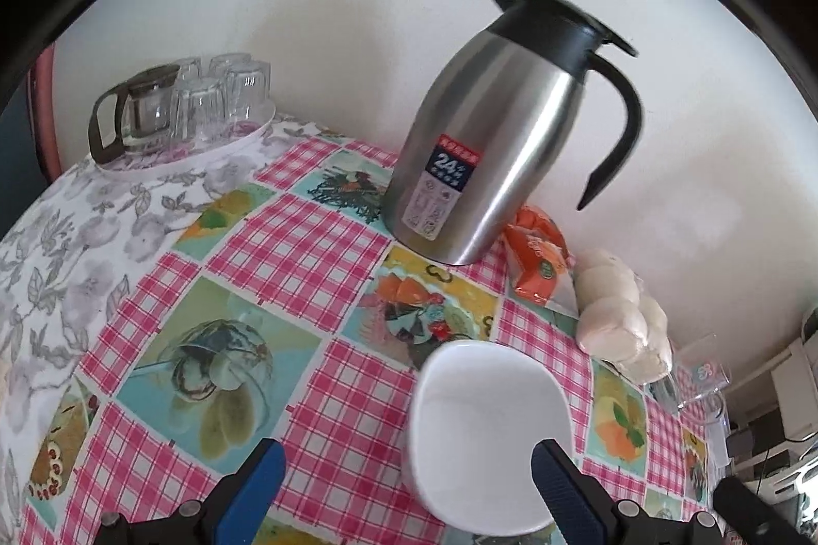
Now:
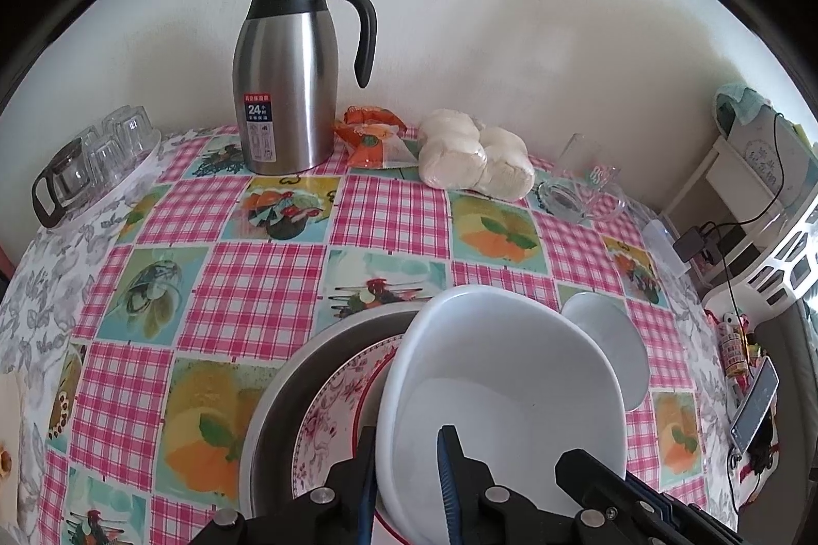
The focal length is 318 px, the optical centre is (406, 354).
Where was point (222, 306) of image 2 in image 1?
[334, 454]
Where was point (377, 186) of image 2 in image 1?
[534, 329]
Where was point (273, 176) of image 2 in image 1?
[418, 254]
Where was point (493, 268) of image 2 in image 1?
[611, 468]
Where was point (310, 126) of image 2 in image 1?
[491, 215]
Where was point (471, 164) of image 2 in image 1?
[632, 345]
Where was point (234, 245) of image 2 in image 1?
[359, 355]
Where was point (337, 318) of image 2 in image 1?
hidden
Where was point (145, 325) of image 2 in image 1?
[203, 428]
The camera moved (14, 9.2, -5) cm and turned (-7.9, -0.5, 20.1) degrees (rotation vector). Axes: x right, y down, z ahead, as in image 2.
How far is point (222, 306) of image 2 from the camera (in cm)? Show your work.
Same point in image 1: (334, 454)
Lens distortion: too large to triangulate
Estimated depth ≈ 24.7 cm
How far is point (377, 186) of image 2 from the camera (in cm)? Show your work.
Same point in image 1: (534, 329)
Lens distortion: too large to triangulate
Estimated depth ≈ 33.7 cm
